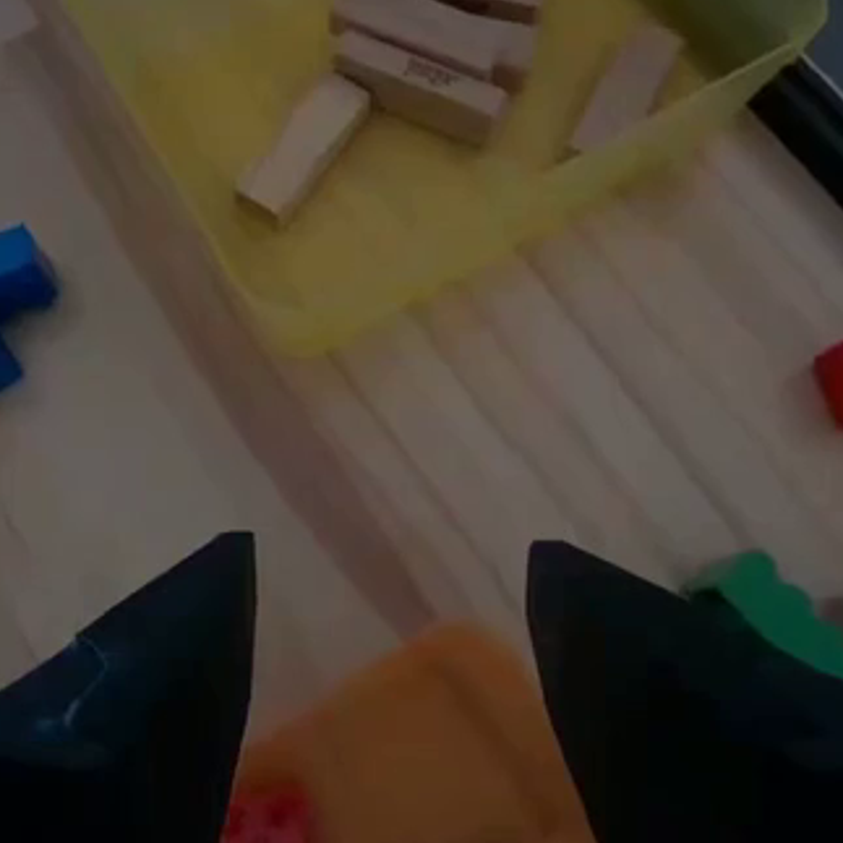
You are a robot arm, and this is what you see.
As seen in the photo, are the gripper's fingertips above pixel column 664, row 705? Yep.
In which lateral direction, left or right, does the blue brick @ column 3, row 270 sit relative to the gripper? Left.
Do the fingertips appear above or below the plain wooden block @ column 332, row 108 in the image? Below.
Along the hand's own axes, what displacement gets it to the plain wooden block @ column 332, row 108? Left: 0.6 centimetres, up: 5.4 centimetres and forward: 30.0 centimetres.
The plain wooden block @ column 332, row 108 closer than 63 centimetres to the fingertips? Yep.
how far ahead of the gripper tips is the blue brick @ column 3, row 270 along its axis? Around 23.8 centimetres.
